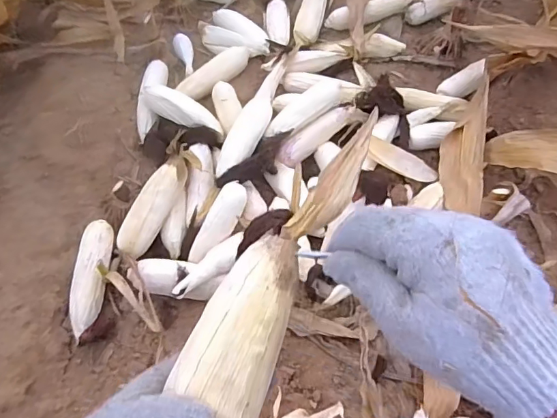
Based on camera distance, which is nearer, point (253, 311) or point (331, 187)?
point (253, 311)

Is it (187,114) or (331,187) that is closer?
(331,187)

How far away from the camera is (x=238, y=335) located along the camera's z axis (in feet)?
0.933

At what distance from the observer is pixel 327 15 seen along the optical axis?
1198 mm

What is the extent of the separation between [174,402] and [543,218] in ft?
2.881

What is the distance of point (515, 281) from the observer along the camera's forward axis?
0.264m

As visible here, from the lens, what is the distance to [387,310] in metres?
0.281

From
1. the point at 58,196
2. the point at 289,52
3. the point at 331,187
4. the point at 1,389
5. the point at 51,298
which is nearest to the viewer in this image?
the point at 331,187

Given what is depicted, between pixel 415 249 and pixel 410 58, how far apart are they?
0.978m

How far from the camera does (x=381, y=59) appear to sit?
113.1 centimetres

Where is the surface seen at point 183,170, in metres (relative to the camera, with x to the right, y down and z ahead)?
(-0.177, -0.072, 0.890)

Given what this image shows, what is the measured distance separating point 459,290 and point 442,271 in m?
0.013

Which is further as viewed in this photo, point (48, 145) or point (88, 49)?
point (88, 49)

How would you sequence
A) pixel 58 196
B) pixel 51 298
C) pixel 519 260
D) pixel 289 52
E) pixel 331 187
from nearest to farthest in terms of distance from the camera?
pixel 519 260
pixel 331 187
pixel 51 298
pixel 58 196
pixel 289 52

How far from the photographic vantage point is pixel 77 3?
3.787 ft

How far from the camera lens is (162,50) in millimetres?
1090

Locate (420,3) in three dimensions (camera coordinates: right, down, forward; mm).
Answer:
(357, -518, 1184)

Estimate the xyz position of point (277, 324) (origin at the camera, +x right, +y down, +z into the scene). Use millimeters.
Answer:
(0, 69, 297)

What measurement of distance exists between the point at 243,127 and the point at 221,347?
2.260 ft

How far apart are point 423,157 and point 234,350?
819 mm

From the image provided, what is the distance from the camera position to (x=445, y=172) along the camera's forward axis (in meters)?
0.922

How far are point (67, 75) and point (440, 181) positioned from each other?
81.8 centimetres

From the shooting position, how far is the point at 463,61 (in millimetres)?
1168
